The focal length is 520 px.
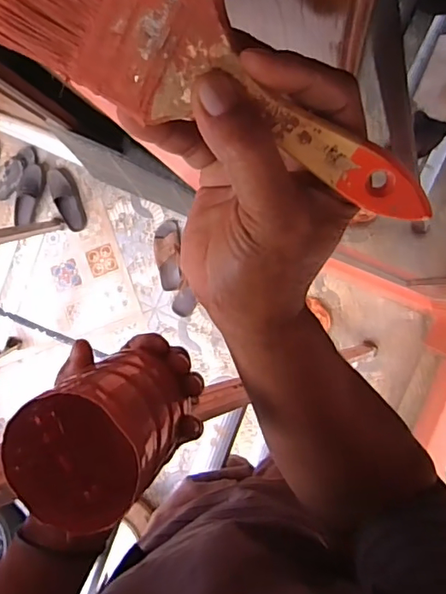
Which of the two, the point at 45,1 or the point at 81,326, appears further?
the point at 81,326

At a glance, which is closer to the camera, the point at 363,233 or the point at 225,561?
the point at 225,561

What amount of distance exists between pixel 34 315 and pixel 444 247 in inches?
61.33

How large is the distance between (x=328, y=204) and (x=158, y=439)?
0.653 feet

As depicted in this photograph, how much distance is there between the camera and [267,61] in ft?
0.66

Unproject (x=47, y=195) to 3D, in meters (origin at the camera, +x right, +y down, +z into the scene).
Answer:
(-0.697, -0.411, 2.070)

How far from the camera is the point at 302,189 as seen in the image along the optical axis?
231 mm

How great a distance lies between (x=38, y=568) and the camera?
0.43 m

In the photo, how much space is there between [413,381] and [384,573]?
1.69 meters

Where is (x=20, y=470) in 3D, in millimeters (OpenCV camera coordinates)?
(-125, 106, 336)

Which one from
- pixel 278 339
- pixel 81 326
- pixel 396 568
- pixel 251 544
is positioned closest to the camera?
pixel 278 339

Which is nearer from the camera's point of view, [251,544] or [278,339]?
[278,339]

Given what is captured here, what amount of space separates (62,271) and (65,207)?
0.26 meters

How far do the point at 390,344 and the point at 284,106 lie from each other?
1.80 m

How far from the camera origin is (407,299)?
1.86 m

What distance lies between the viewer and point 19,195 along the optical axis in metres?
2.08

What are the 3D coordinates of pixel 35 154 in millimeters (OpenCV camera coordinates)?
(-757, -579, 2092)

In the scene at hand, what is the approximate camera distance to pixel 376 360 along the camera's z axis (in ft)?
6.30

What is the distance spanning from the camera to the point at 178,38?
0.20 m

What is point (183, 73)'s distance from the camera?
0.694ft

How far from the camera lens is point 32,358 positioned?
2.11m

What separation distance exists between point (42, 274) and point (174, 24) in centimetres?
199.7

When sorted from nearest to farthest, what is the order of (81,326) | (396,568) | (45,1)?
(45,1) → (396,568) → (81,326)
